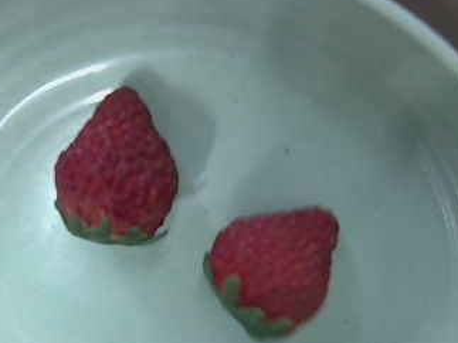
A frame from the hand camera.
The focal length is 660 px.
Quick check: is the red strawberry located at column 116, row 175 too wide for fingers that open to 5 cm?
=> No
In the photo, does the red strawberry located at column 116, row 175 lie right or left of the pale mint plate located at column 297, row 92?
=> Left
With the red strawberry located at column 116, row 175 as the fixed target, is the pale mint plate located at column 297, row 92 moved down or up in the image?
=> Down
